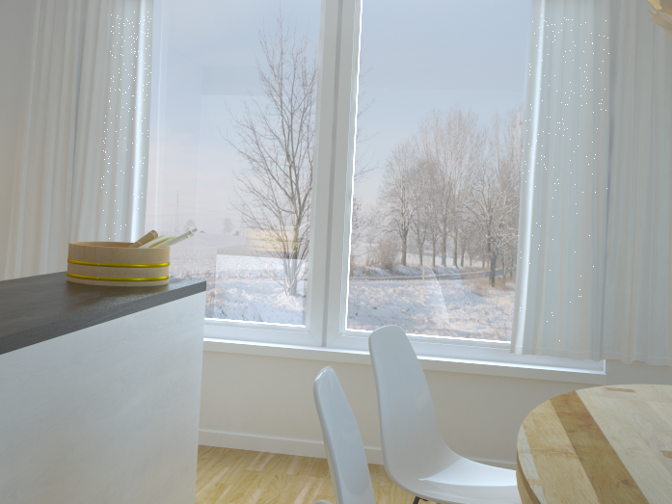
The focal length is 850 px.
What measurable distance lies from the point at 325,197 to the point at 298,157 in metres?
0.26

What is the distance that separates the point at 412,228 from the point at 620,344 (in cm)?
112

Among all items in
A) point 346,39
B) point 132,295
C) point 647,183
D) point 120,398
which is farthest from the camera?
point 346,39

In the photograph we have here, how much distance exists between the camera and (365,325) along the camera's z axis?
4447 mm

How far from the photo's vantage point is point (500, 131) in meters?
4.31

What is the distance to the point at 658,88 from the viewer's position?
4045mm

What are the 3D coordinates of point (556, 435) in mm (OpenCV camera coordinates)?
(551, 455, 2220)

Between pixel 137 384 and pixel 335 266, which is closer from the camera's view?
pixel 137 384

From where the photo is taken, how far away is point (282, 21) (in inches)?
174

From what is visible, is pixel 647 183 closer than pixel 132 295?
No

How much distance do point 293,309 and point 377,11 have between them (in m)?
1.62

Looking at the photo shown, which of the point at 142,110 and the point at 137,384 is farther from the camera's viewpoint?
the point at 142,110

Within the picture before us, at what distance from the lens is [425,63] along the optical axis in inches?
171

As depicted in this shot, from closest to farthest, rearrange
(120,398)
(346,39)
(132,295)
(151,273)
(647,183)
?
(120,398) → (132,295) → (151,273) → (647,183) → (346,39)

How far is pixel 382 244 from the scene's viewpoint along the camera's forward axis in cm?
442

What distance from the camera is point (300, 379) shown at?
14.5 feet

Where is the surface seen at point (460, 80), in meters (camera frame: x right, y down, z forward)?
(0.63, -0.87, 4.32)

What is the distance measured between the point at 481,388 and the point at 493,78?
60.7 inches

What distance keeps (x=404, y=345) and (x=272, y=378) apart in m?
1.73

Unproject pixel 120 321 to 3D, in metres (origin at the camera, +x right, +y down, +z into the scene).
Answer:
(-0.64, 0.21, 2.53)

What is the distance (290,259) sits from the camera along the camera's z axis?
4485mm

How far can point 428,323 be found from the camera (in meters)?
4.40

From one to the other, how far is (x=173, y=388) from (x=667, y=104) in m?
2.63
